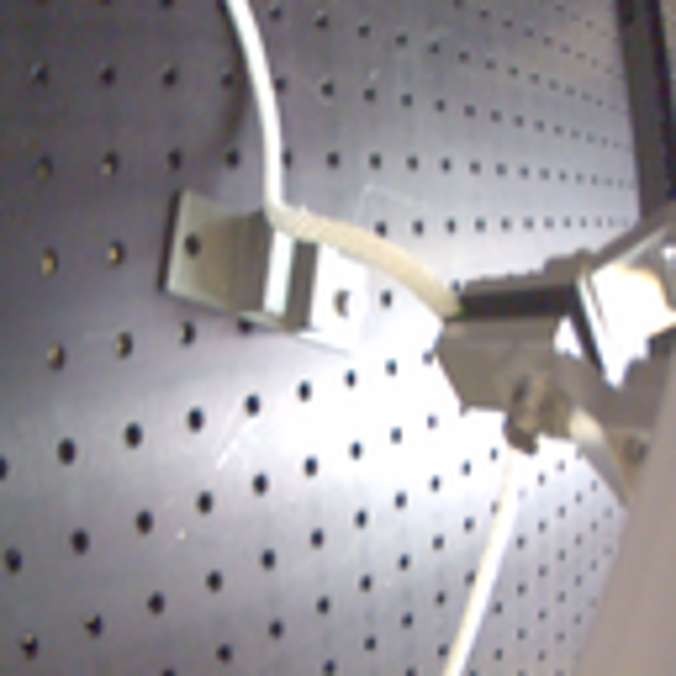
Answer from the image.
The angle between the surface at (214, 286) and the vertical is 89 degrees.
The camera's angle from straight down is 36 degrees.
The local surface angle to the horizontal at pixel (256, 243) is 89 degrees.
